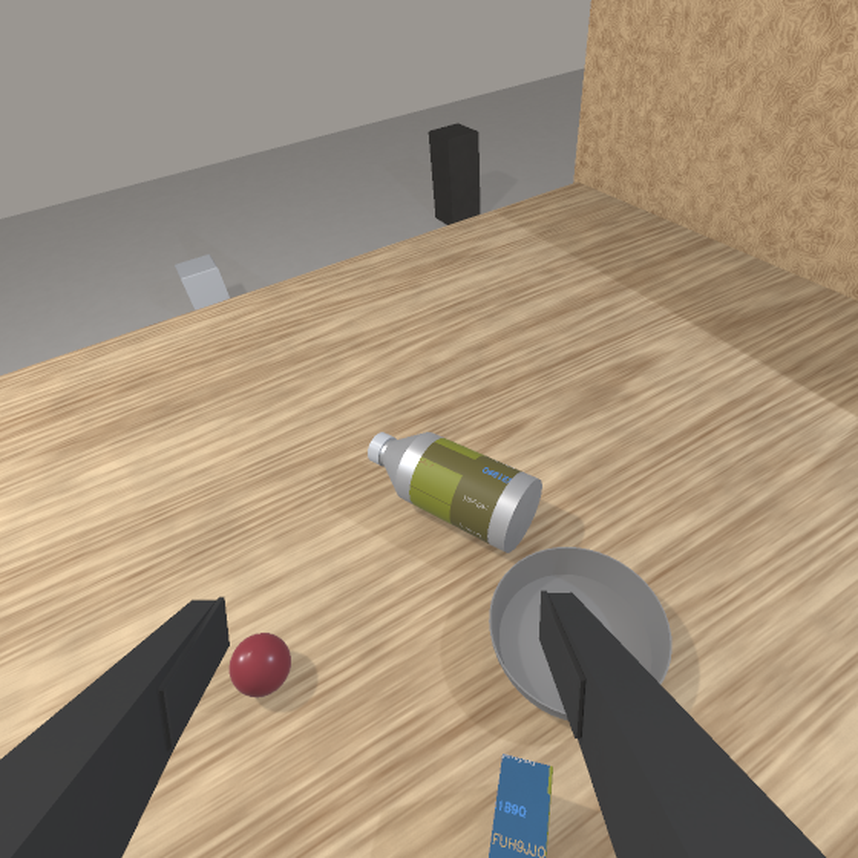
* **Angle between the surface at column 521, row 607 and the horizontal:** 0 degrees
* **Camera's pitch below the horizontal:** 45 degrees
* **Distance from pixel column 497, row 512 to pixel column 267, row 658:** 19.6 cm
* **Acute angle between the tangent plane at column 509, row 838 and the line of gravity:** 90 degrees
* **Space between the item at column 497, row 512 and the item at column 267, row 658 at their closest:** 15.0 cm
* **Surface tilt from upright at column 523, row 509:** 1 degree
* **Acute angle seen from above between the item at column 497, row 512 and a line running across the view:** 35 degrees
